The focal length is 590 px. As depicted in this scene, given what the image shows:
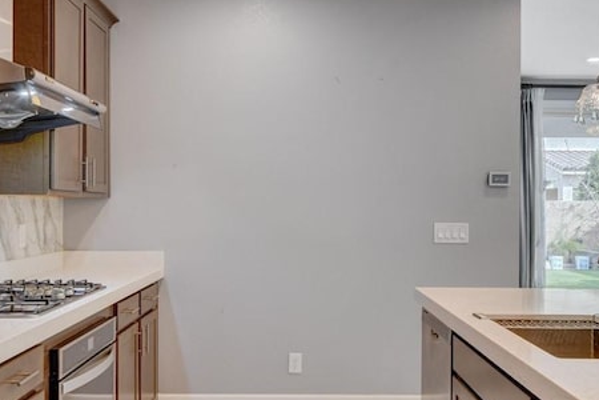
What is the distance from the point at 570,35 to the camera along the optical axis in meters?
4.74

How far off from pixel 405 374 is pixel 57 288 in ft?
7.06

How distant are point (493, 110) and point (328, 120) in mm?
1038

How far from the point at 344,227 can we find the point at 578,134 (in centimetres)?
412

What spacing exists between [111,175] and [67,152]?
64cm

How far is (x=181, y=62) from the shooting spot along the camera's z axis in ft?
12.0

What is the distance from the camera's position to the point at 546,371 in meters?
1.31

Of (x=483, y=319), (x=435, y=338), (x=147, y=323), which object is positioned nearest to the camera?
(x=483, y=319)

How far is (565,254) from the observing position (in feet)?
21.2

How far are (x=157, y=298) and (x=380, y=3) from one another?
7.49 feet

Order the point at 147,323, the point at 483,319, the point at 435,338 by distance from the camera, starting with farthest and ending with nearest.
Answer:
the point at 147,323 > the point at 435,338 > the point at 483,319

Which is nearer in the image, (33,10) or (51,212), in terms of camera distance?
(33,10)

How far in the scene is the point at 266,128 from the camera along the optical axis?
3672 mm

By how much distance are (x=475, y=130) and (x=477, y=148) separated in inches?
4.6

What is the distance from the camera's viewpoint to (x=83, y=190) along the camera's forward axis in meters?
3.21

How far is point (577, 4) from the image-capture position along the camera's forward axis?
4.02 m

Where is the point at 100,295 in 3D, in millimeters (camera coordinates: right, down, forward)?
(-836, 400, 2479)

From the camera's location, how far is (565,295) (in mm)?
2500

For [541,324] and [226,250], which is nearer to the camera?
[541,324]

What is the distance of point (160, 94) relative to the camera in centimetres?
366

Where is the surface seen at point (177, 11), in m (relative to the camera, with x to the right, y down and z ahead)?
(-0.76, -1.17, 3.67)

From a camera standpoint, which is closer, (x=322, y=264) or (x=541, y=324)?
(x=541, y=324)

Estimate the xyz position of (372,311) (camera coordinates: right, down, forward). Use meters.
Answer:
(0.45, 0.70, 3.67)
